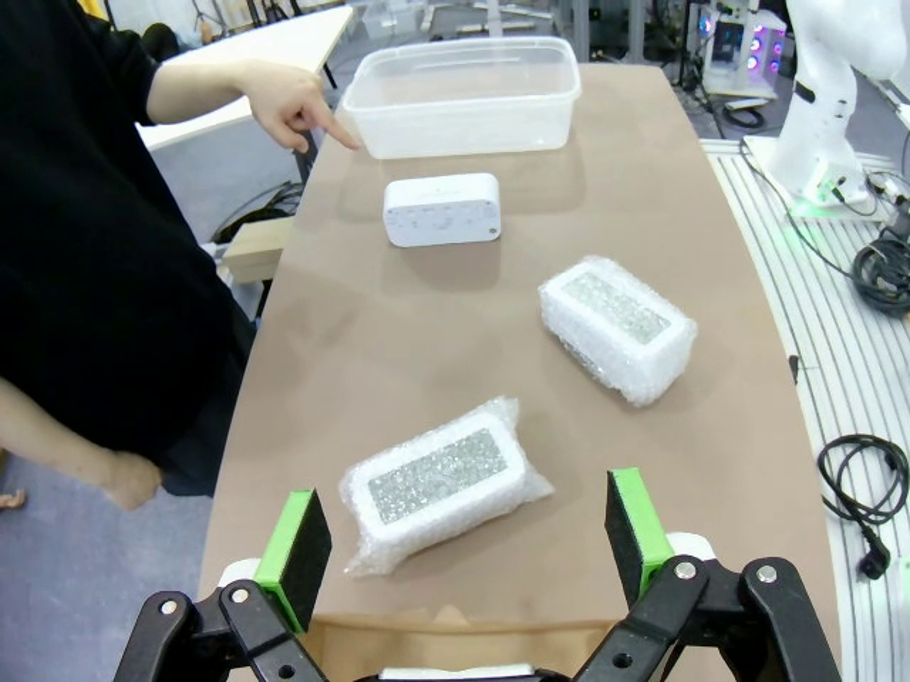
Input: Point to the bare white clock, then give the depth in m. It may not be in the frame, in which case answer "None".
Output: 442,210, 0.569 m
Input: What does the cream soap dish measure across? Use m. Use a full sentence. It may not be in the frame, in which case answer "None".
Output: None
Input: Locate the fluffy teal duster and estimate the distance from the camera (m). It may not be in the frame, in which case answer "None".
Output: None
